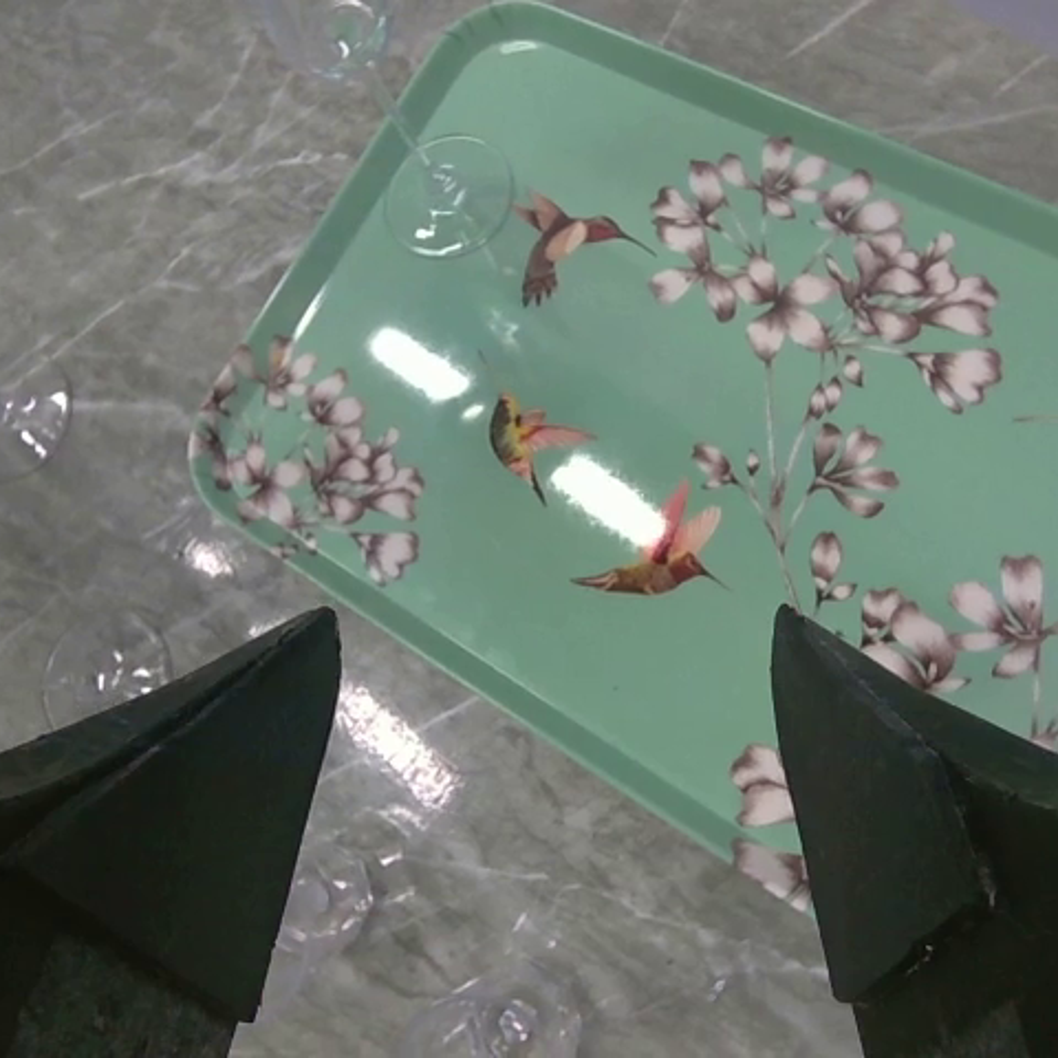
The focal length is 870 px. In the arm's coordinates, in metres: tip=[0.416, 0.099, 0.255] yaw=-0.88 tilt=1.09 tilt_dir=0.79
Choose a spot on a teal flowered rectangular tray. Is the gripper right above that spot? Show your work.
Teal flowered rectangular tray: at (787, 402)
Where the gripper would land: (681, 678)
Offset right in the image ≈ 0.051 m
Offset up in the image ≈ 0.121 m
Image right, in the arm's axes = (cos(yaw), sin(yaw)) = (cos(-0.88), sin(-0.88)) = (0.637, -0.771)
Image up, in the arm's axes = (-sin(yaw), cos(yaw)) = (0.771, 0.637)
Move = offset right · image right + offset up · image up = 0.051 · (0.637, -0.771) + 0.121 · (0.771, 0.637) = (0.126, 0.038) m
New position = tip + move = (0.416, 0.099) + (0.126, 0.038) = (0.542, 0.137) m
Distance to move = √(0.126² + 0.038²) = 0.132 m
Lined up (within 0.02 m)? 0.132 ≥ 0.02, so no
